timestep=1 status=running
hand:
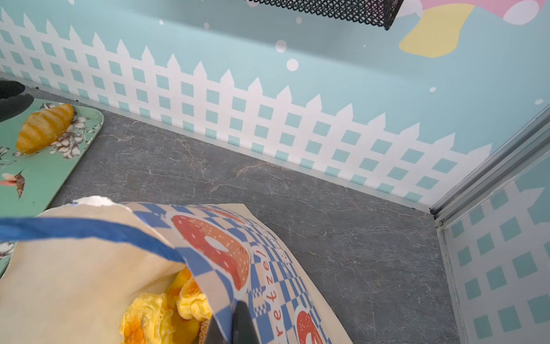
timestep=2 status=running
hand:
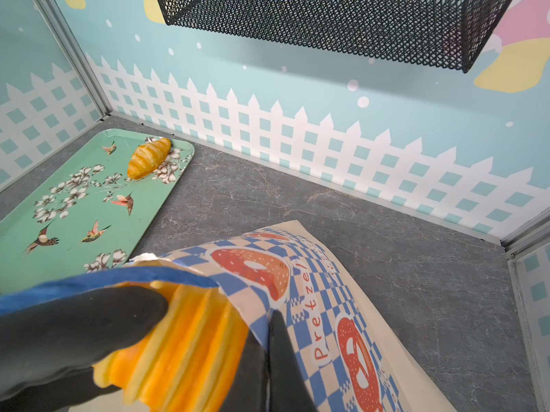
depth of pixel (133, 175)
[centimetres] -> 55.1
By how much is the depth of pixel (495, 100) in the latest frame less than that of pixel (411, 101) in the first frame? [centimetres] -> 12.2
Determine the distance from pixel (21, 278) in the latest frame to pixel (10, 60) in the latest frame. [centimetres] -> 50.8
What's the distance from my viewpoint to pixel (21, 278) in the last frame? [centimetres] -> 42.2
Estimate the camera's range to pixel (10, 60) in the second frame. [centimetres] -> 53.3
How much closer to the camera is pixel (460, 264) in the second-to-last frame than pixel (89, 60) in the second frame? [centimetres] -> 9.2
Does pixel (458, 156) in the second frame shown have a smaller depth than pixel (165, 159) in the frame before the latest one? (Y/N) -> Y
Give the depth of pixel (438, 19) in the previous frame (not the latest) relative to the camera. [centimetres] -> 40.4
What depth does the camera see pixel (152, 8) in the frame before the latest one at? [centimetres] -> 44.7
